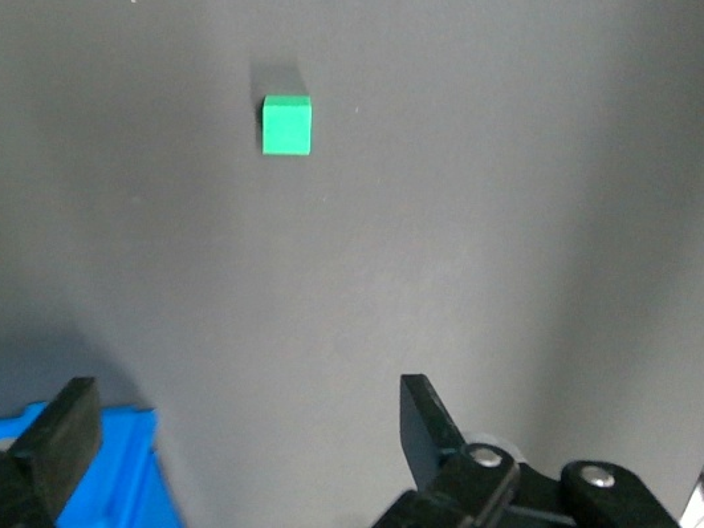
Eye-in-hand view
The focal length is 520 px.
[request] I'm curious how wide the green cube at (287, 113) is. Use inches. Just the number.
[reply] 1.4
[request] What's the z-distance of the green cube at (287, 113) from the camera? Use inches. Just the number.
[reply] 15.1
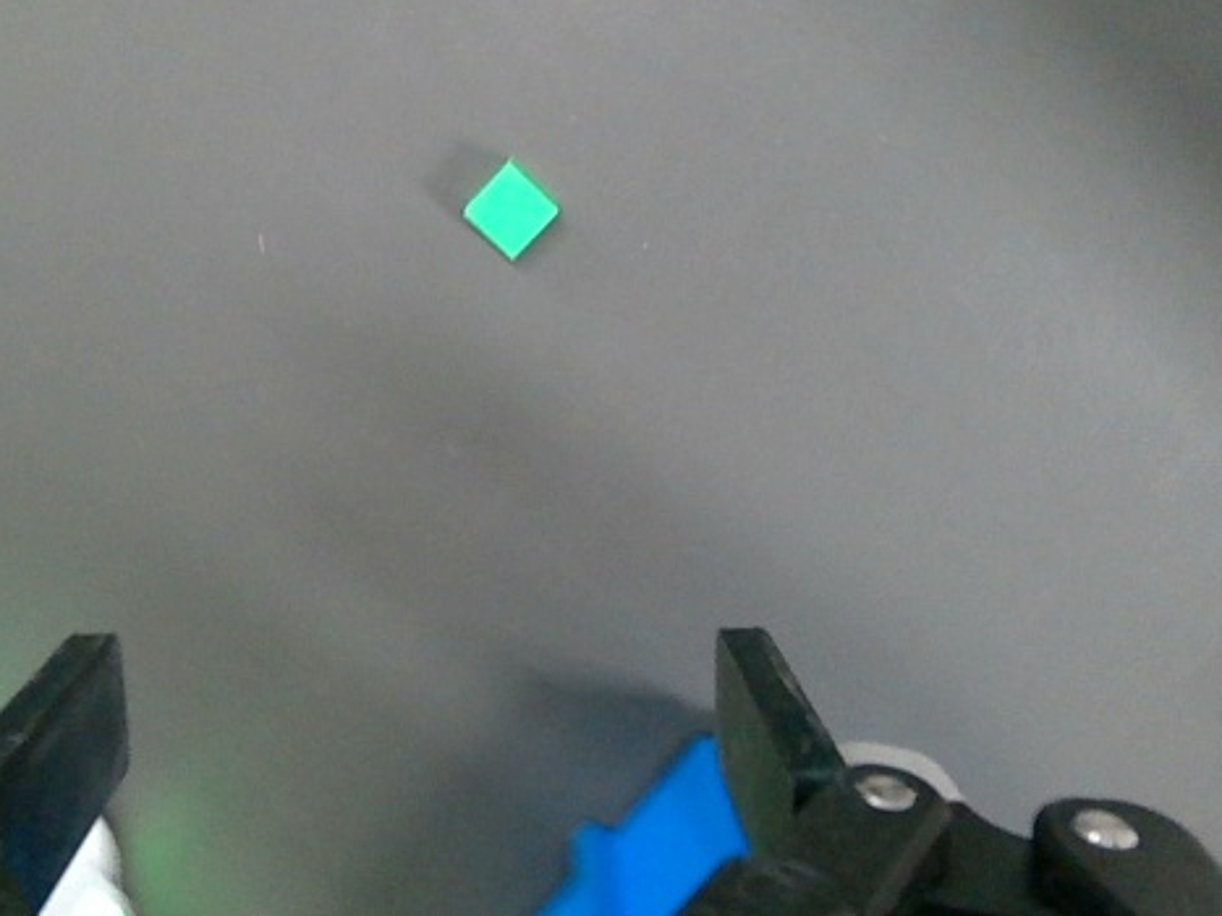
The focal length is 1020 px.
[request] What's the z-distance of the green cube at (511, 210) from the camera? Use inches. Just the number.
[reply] 21.8
